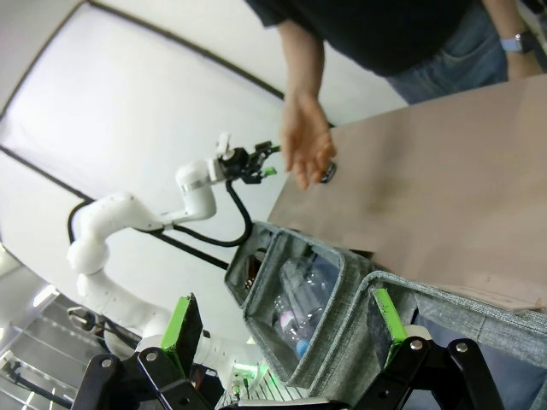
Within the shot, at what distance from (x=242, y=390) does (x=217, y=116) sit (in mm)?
1388

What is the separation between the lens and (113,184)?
4.770 ft

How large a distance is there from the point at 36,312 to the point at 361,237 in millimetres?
4190

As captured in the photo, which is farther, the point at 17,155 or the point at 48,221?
the point at 48,221

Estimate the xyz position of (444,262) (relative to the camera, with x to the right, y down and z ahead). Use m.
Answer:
(0.228, 0.069, 0.369)

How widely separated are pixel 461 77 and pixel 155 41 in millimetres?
1657

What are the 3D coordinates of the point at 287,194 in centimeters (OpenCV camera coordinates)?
(4.7, -5.8, 106.7)

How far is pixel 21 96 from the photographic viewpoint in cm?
117.5

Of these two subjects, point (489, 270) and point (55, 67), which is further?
point (55, 67)

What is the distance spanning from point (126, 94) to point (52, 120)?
17.23 inches

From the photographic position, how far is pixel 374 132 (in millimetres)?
703

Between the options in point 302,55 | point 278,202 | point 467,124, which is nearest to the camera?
point 467,124

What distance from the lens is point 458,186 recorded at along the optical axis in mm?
400

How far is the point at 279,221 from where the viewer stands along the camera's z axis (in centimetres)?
102.9

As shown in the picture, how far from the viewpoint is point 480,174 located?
36.6cm

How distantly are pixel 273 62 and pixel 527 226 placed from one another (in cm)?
163.7

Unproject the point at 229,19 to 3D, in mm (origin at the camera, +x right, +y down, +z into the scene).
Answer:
(-245, -1057, 1473)

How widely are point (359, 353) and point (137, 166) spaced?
4.833 feet

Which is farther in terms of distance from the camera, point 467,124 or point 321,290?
point 321,290

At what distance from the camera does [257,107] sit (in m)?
1.76

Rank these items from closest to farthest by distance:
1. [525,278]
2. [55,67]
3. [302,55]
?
[525,278] < [302,55] < [55,67]

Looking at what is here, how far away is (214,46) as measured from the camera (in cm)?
163.4

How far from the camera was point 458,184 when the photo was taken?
39.9 centimetres
